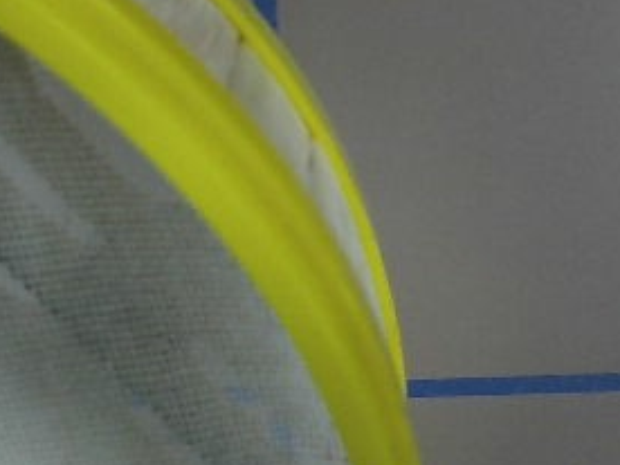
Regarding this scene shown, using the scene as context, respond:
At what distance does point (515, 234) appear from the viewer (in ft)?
1.546

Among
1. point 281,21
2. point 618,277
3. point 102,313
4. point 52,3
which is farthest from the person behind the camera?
point 618,277

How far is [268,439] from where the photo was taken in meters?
0.171

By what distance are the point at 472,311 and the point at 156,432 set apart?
1.077 ft

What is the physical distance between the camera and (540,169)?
1.505 feet

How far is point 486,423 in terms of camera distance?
20.11 inches

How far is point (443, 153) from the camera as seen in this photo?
456 millimetres

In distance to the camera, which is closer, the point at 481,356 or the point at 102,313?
the point at 102,313

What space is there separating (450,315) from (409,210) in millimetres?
57

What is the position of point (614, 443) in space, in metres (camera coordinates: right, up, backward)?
(0.150, -0.103, -0.515)

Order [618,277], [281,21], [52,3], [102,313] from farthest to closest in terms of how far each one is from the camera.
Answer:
1. [618,277]
2. [281,21]
3. [102,313]
4. [52,3]

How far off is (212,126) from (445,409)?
0.417m

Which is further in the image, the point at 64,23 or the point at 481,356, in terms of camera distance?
the point at 481,356

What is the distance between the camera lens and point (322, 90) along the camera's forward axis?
1.461 ft

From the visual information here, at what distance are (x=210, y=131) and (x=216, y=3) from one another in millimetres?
31

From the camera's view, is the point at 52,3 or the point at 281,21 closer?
the point at 52,3

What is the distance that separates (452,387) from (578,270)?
0.083 m

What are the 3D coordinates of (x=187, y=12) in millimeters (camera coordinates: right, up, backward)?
(-14, 26, -122)

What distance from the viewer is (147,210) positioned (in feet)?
0.518

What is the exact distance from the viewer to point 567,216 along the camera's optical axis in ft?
1.534

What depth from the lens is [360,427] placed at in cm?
12.9

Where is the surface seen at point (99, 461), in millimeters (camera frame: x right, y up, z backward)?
(-35, -38, -177)

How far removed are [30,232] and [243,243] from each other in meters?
0.059
